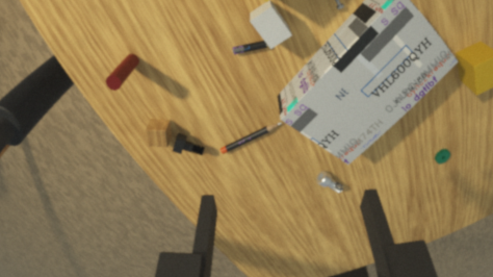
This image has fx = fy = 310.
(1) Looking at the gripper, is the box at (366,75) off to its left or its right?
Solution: right
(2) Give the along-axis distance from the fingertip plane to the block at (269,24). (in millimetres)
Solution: approximately 253 mm
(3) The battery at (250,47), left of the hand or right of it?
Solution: left
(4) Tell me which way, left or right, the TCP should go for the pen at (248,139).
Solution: left
